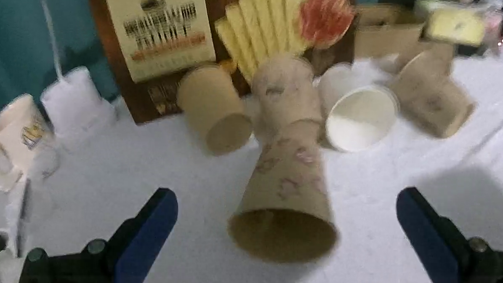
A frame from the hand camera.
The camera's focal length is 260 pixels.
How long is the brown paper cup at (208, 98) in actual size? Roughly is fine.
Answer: Around 4 inches.
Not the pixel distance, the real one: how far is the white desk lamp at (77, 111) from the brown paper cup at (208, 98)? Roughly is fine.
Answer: Around 9 inches.
